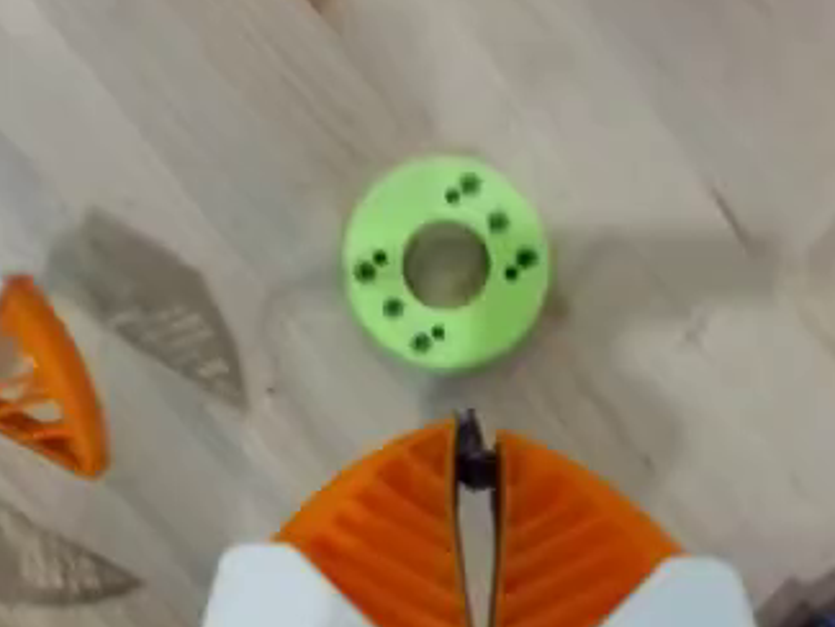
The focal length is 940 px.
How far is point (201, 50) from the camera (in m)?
0.40
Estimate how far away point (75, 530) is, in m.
0.45
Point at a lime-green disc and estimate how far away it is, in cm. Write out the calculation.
Location: (440, 191)
Edge pixels: (373, 185), (517, 343)
Span in the image = √((517 - 373)² + (343 - 185)²) = 214 px
Real span ≈ 9.0 cm
Depth = focal length · real span / span in the image = 940 · 9.0 / 214 = 39.5 cm
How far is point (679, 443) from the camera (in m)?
0.44
